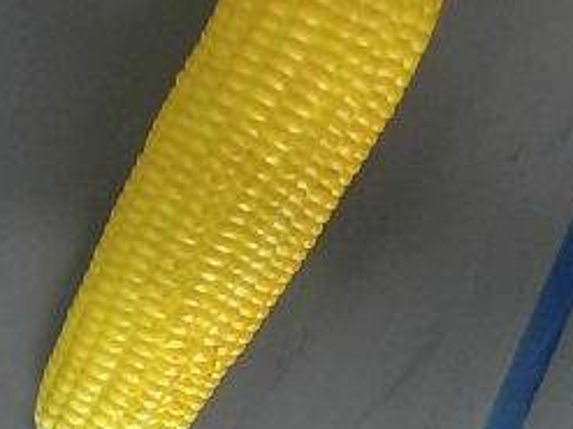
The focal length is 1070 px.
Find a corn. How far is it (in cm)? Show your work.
Location: (288, 91)
Edge pixels: (126, 186), (294, 275)
Size in pixels = √((294 - 126)² + (275 - 186)²) = 190 px
Physical size ≈ 4.7 cm
Distance from the camera = focal length × physical size / size in pixels = 1070 × 4.7 / 190 = 26.5 cm
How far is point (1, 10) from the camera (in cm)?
29.1
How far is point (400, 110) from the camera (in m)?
0.290
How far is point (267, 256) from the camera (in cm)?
25.9
